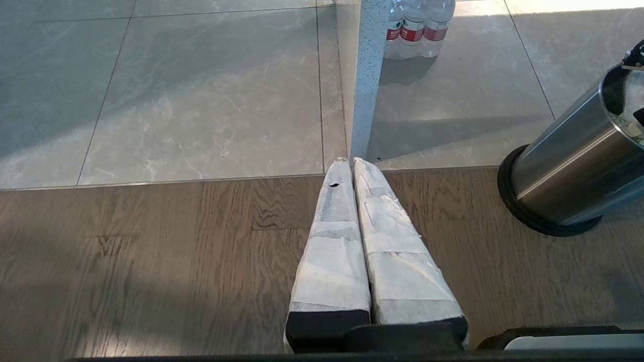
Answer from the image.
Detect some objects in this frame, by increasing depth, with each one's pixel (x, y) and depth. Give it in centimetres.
metal trash can: [587, 164], 53.6 cm
plastic water bottle: [395, 16], 84.1 cm
plastic water bottle: [412, 28], 86.6 cm

